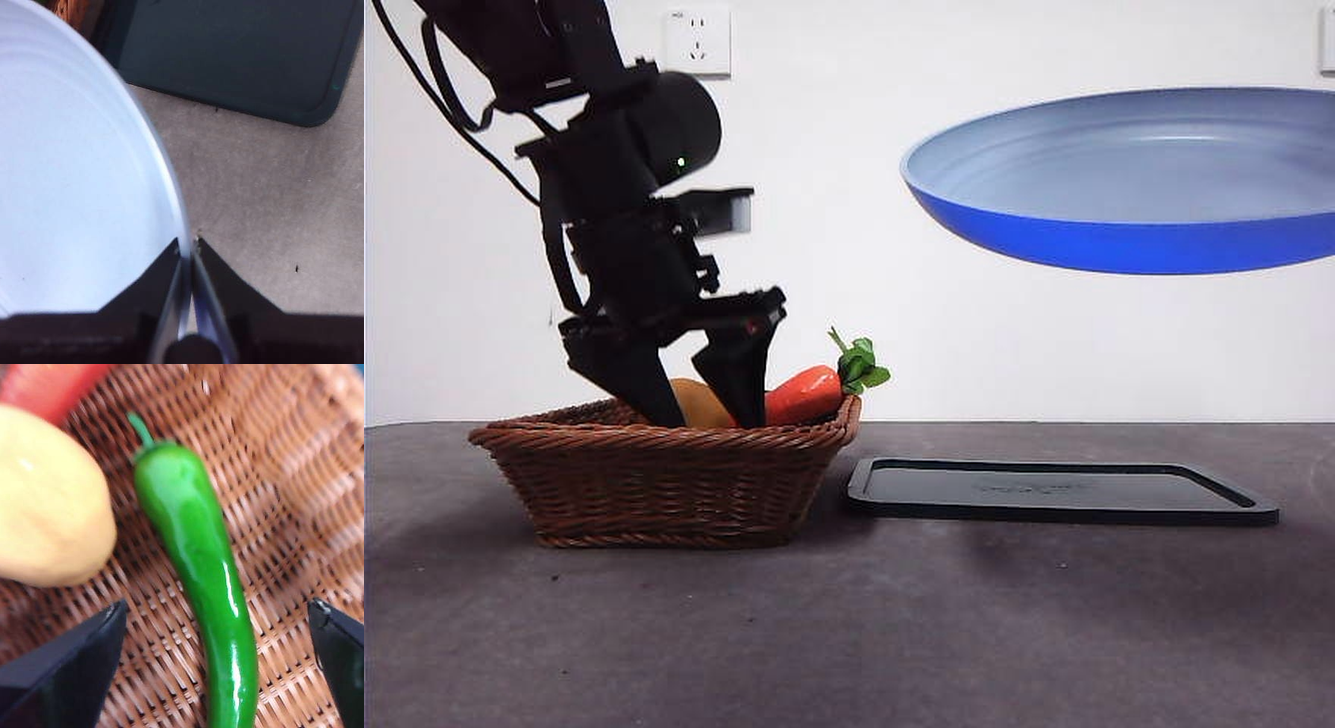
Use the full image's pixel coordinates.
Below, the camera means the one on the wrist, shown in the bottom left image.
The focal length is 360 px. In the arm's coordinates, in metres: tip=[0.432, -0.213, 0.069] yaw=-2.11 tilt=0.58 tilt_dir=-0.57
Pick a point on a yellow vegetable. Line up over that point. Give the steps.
Yellow vegetable: at (27, 499)
Going straight down, the gripper lands at: (218, 612)
Error right in the image ≈ -0.066 m
Error up in the image ≈ 0.038 m
Image right, in the arm's axes = (cos(yaw), sin(yaw)) = (cos(-2.11), sin(-2.11)) = (-0.513, -0.858)
Image up, in the arm's axes = (-sin(yaw), cos(yaw)) = (0.858, -0.513)
Move = error right × image right + error up × image up = -0.066 × (-0.513, -0.858) + 0.038 × (0.858, -0.513) = (0.066, 0.037) m
New position = tip + move = (0.432, -0.213) + (0.066, 0.037) = (0.498, -0.176) m
Distance to move = √(0.066² + 0.037²) = 0.076 m
Already lined up (within 0.02 m)? 0.076 ≥ 0.02, so no
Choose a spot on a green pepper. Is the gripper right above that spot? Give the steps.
Green pepper: at (201, 586)
Going straight down, the gripper lands at: (218, 612)
Error right in the image ≈ -0.007 m
Error up in the image ≈ 0.010 m
Image right, in the arm's axes = (cos(yaw), sin(yaw)) = (cos(-2.11), sin(-2.11)) = (-0.513, -0.858)
Image up, in the arm's axes = (-sin(yaw), cos(yaw)) = (0.858, -0.513)
Move = error right × image right + error up × image up = -0.007 × (-0.513, -0.858) + 0.010 × (0.858, -0.513) = (0.012, 0.001) m
New position = tip + move = (0.432, -0.213) + (0.012, 0.001) = (0.444, -0.212) m
Distance to move = √(0.012² + 0.001²) = 0.012 m
Lined up (within 0.02 m)? 0.012 < 0.02, so yes
